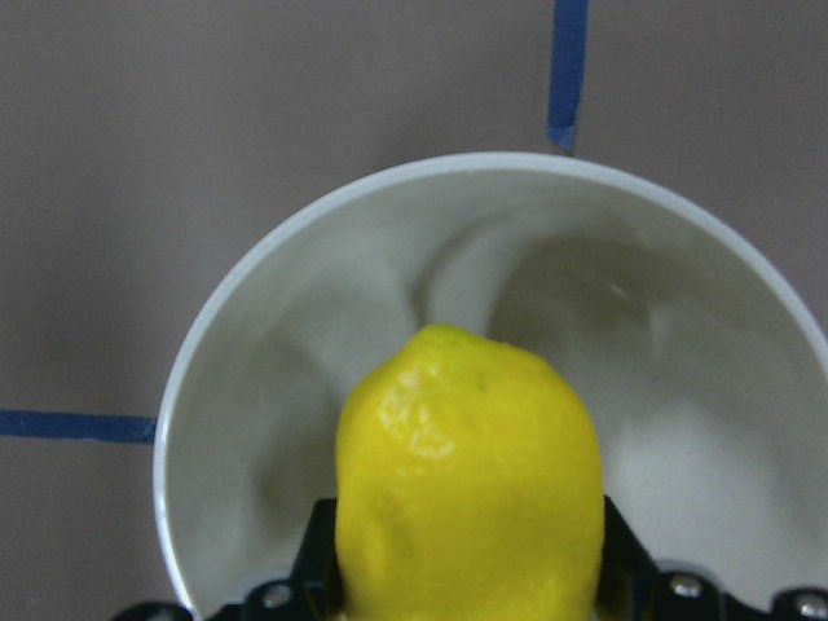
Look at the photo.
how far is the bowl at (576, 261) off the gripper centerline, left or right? Looks like 0.035 m right.
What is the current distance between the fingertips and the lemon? 0.049 m, roughly.
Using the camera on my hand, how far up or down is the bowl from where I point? Moving 0.070 m up aligns it.
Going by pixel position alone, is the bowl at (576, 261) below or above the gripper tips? In the frame, the bowl at (576, 261) is above the gripper tips.
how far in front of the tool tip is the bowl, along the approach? Around 0.024 m forward.
